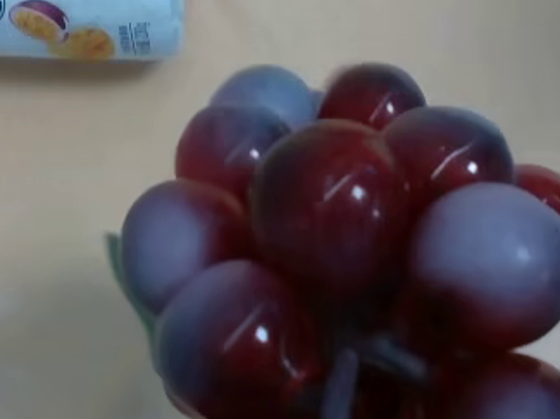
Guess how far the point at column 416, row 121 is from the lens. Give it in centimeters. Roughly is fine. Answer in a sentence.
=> Relative to the camera, the point at column 416, row 121 sits at a depth of 12 centimeters.
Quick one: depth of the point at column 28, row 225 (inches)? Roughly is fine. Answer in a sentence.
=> Relative to the camera, the point at column 28, row 225 sits at a depth of 15 inches.
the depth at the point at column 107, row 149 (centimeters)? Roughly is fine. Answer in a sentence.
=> In camera coordinates, the point at column 107, row 149 has a depth of 39 centimeters.
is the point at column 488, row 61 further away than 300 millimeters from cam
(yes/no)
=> yes
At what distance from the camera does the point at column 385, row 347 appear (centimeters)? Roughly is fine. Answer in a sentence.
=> Looking through the camera, the point at column 385, row 347 is about 12 centimeters away.
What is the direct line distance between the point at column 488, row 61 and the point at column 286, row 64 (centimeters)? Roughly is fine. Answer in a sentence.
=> The distance separating the point at column 488, row 61 and the point at column 286, row 64 is roughly 8 centimeters.
